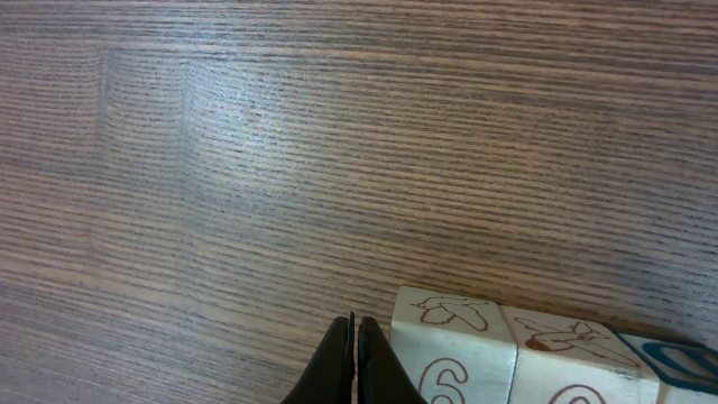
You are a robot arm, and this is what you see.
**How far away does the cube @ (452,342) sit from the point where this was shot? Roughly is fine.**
0.09 m

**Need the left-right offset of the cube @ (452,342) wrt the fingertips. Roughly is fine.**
0.02 m right

